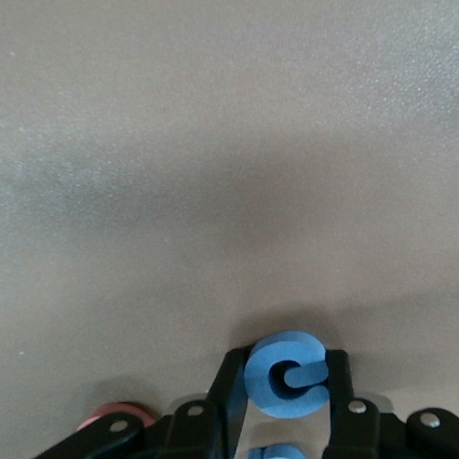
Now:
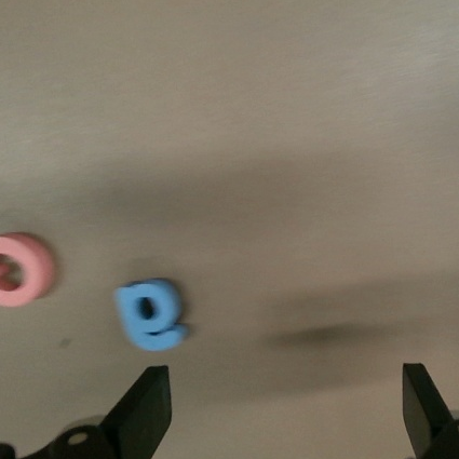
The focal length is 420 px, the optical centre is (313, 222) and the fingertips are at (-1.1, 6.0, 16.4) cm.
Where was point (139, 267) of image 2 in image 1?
[263, 432]
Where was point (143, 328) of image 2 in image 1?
out of view
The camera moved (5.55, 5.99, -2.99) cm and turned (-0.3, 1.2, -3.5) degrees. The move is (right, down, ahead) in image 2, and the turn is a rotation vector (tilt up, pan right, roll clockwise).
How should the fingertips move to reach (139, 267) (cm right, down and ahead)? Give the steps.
Match in image 1: (263, 432)
Lens distortion: small
Corrected for the turn = (263, 432) rotated by (0.3, -1.2, 3.5) degrees = (242, 426)
Parallax in y = 426 − 267 = 159 px
Pixels from centre = 426 − 222 = 204 px
Depth = (focal length × move down − pixels from centre × move ahead) ÷ parallax = (420 × 5.99 − 204 × (-2.99)) ÷ 159 = (2515.8 − (-609.96)) ÷ 159 = 3125.76 ÷ 159 = 19.7 cm
Right of the camera = (x − centre x) × depth ÷ focal length = (139 − 313) × 19.7 ÷ 420 = -8.2 cm
Down from the camera = (y − centre y) × depth ÷ focal length = (267 − 222) × 19.7 ÷ 420 = 2.1 cm
Offset = (right, down, depth) − fingertips = (-8.2, 2.1, 19.7) − (-1.1, 6.0, 16.4) = (-7.1, -3.9, 3.3) cm
Between the fingers? no
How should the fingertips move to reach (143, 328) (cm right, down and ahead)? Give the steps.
Match in image 1: out of view, so can't triangulate
Depth ≈ 19.0 cm
Right of the camera ≈ -7.8 cm
Down from the camera ≈ 4.9 cm
Offset = (right, down, depth) − fingertips = (-7.8, 4.9, 19.0) − (-1.1, 6.0, 16.4) = (-6.7, -1.1, 2.6) cm
Between the fingers? no
